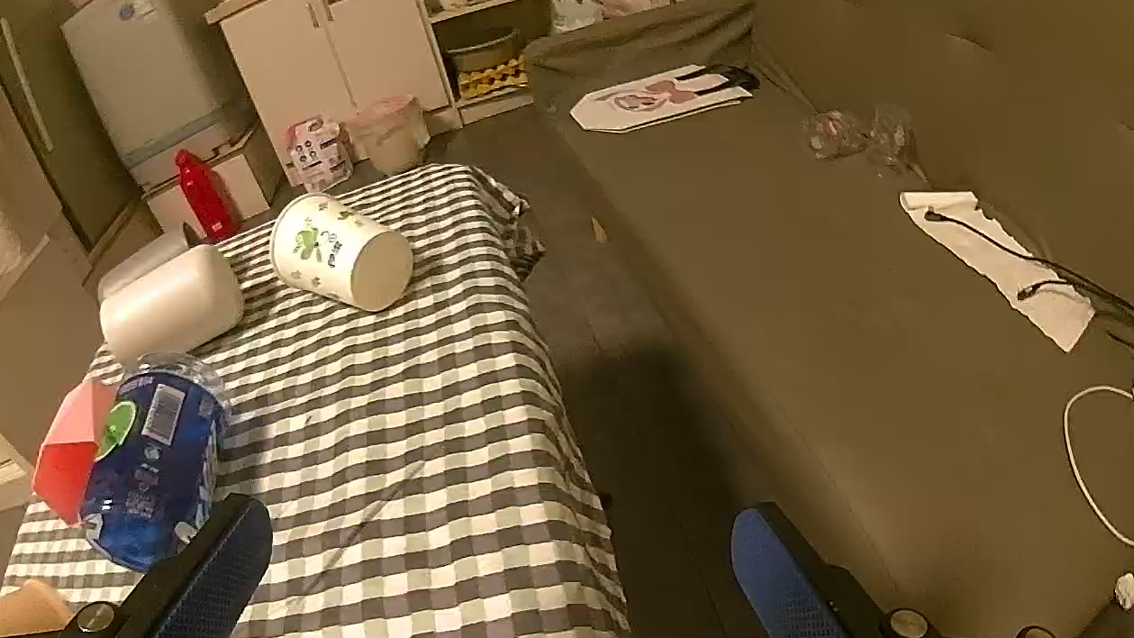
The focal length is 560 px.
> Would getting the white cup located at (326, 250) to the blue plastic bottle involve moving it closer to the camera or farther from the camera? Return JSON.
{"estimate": "closer"}
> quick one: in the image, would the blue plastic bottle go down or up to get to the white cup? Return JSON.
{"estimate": "up"}
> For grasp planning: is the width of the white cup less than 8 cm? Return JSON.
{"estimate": true}
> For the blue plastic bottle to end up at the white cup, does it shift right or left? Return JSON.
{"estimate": "right"}
